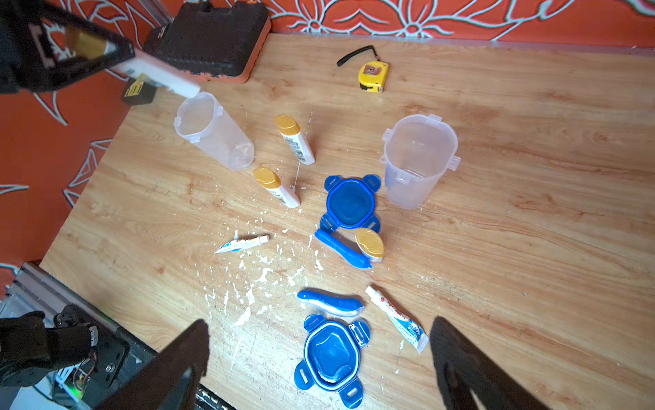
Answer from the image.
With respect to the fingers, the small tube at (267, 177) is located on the left.
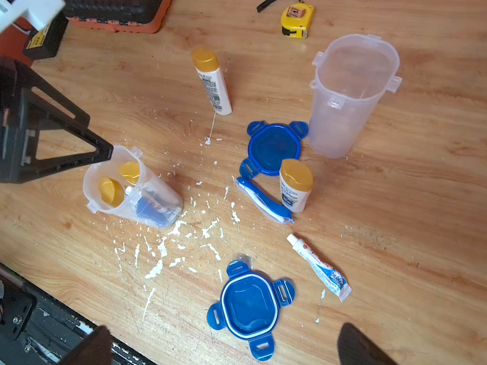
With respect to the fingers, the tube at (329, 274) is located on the right.
